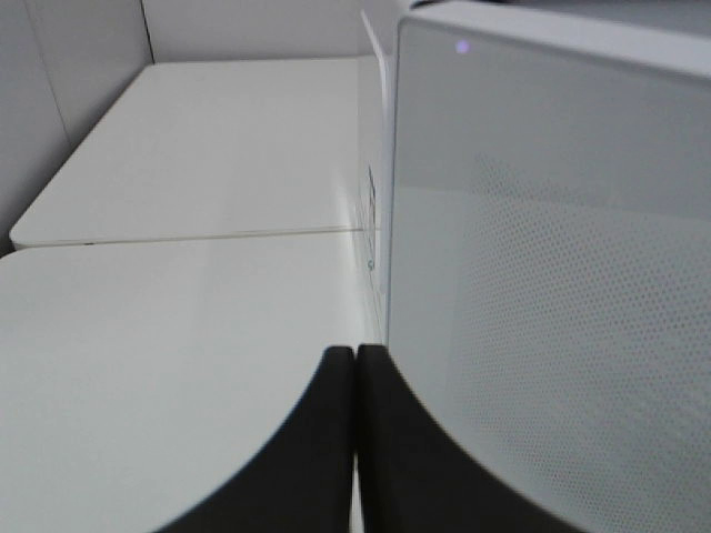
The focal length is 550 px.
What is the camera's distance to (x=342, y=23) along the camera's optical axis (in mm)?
1001

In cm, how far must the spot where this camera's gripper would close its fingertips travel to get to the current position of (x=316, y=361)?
29.1

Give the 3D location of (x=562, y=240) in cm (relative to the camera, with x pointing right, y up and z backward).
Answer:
(7.0, 0.1, -18.4)

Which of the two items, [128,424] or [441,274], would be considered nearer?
[441,274]

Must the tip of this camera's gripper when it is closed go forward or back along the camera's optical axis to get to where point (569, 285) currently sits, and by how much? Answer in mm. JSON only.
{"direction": "forward", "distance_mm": 68}

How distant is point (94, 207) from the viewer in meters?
0.610

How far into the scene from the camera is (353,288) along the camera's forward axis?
1.556 feet

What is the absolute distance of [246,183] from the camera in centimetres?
64.0

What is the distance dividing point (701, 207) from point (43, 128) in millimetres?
724

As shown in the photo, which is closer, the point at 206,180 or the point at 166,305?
the point at 166,305

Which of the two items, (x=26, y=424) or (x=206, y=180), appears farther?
(x=206, y=180)

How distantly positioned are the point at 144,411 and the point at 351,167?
379 millimetres

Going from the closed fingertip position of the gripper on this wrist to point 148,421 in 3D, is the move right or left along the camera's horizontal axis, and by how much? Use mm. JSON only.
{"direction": "left", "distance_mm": 136}

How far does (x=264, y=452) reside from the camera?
0.255 ft

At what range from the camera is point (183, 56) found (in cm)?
103.3

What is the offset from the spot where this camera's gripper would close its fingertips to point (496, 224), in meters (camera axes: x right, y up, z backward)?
(0.053, 0.038, -0.084)

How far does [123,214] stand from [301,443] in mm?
571

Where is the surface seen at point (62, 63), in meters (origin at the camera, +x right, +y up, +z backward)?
(-0.381, 0.234, -0.726)

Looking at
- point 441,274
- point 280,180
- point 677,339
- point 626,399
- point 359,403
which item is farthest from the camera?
point 280,180

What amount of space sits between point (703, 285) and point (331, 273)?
1.178 ft

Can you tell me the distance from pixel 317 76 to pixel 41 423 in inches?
28.41

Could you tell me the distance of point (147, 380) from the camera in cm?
39.8

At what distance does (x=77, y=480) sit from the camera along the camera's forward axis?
33.4 cm

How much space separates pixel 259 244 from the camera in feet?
1.760

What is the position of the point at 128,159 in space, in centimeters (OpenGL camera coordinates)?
(-28.8, 10.6, -70.7)

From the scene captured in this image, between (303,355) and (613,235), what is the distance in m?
0.281

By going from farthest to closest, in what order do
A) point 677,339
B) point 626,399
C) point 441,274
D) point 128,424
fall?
point 128,424 > point 441,274 > point 626,399 > point 677,339
